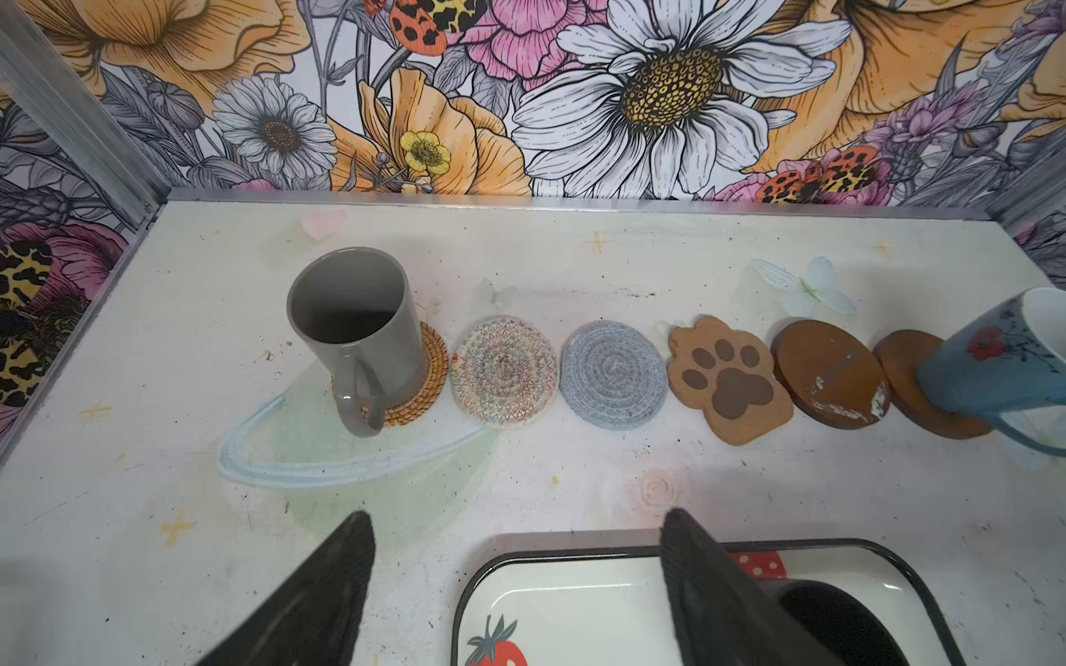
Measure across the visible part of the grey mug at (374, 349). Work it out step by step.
True size ~ 12.9 cm
Opposite edges: (324, 254), (402, 402)
Size in the image = sqrt((402 - 324)**2 + (402 - 254)**2) = 167 px
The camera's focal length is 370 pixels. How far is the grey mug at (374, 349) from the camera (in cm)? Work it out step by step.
Depth = focal length * true size / size in the image = 370 * 12.9 / 167 = 28.6 cm
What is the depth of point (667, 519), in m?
0.10
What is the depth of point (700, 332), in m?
0.40
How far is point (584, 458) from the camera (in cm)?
33.1
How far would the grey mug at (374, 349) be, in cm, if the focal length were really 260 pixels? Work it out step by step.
Depth = focal length * true size / size in the image = 260 * 12.9 / 167 = 20.1 cm
